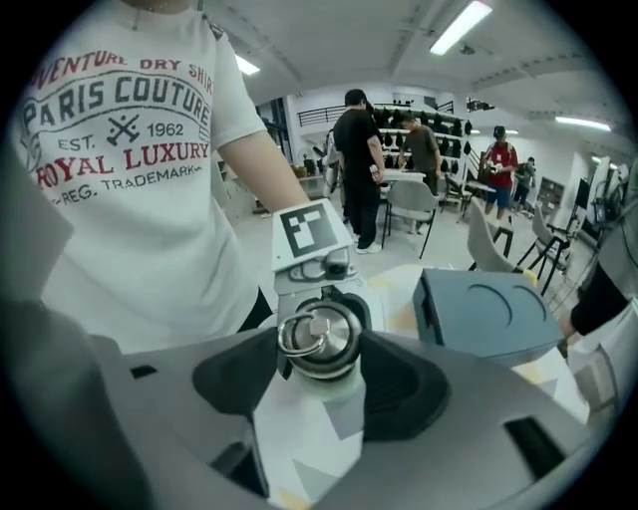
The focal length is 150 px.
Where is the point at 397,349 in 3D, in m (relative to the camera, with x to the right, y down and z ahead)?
(0.039, 0.049, 0.067)

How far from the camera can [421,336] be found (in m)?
0.18

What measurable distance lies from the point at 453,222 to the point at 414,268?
2.67 metres

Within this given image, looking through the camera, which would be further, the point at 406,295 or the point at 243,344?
the point at 406,295

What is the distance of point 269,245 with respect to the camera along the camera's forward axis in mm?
2085

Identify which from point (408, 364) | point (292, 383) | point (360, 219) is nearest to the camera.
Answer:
point (408, 364)

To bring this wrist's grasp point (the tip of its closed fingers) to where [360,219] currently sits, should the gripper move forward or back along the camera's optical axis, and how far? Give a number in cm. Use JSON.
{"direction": "forward", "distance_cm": 146.5}

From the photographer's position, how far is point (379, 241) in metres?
1.76

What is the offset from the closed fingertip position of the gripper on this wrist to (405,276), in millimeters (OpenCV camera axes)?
(193, -8, 204)

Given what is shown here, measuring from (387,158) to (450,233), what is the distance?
171.5 centimetres

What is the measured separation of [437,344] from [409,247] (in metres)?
1.74

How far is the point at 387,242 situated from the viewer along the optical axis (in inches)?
68.73

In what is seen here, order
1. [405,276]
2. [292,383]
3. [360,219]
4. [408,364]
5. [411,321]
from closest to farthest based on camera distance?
[408,364], [292,383], [411,321], [405,276], [360,219]

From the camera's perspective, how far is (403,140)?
2.06 meters

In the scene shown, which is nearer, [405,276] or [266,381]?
[266,381]

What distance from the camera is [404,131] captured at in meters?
1.94

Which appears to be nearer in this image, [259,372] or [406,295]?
[259,372]

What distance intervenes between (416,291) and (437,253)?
169.8 centimetres

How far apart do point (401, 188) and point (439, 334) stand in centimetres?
128.7

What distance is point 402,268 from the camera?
1.093ft

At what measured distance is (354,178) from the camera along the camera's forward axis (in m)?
1.24

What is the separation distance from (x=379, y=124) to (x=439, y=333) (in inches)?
129.28

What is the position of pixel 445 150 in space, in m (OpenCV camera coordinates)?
(2.283, -1.975, 1.968)

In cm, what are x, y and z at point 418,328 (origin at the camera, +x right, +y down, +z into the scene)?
(15.3, 11.5, 20.2)

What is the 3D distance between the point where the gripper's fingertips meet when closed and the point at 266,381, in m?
0.05

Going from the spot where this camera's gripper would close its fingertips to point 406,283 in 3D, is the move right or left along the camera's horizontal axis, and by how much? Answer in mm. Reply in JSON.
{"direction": "right", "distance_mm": 185}

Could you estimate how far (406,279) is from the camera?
0.30m
